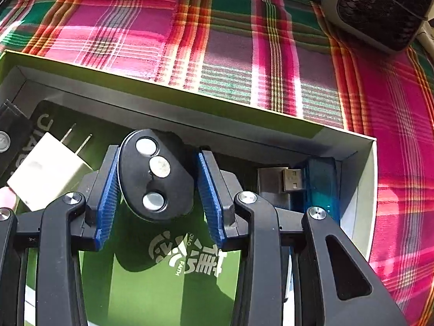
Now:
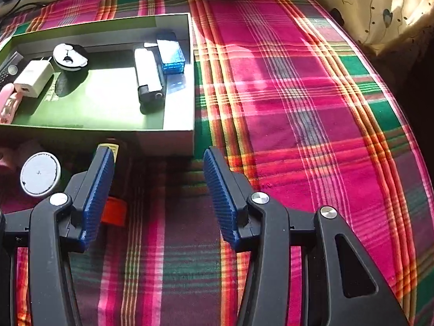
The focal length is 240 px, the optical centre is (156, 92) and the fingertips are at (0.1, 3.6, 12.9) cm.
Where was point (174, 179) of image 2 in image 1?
out of view
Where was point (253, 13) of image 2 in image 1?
[402, 105]
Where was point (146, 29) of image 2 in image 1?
[292, 136]
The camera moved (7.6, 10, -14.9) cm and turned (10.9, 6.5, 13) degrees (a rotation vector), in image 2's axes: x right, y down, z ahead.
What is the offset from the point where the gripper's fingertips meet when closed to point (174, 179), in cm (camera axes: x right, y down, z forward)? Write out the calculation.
Same point in image 1: out of view, so can't triangulate
Estimated depth ≈ 16.4 cm
Right of the camera ≈ 1.3 cm
Down from the camera ≈ 6.3 cm
Offset = (right, down, depth) − fingertips = (1.3, 6.3, 16.4) − (0.1, 3.6, 12.9) = (1.2, 2.7, 3.5) cm
Between the fingers? no
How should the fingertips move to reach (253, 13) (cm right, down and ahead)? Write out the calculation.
Same point in image 1: (402, 105)
Lens distortion: too large to triangulate
Estimated depth ≈ 30.5 cm
Right of the camera ≈ 13.5 cm
Down from the camera ≈ -11.1 cm
Offset = (right, down, depth) − fingertips = (13.5, -11.1, 30.5) − (0.1, 3.6, 12.9) = (13.4, -14.7, 17.6) cm
Between the fingers? no
